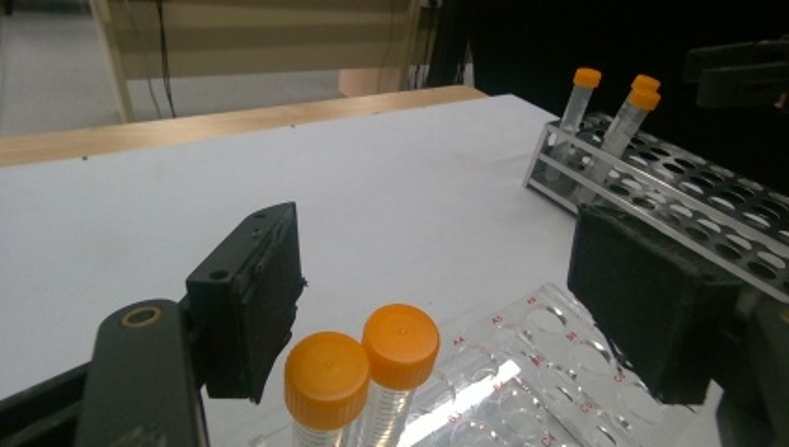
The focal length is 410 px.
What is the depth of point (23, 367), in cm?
20.5
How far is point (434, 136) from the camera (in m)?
0.505
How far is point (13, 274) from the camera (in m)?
0.248
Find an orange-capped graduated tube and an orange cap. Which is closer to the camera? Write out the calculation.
Orange-capped graduated tube: pixel (587, 77), depth ≈ 35.5 cm
Orange cap: pixel (326, 365), depth ≈ 9.6 cm
Depths: 9.6 < 35.5
Answer: orange cap
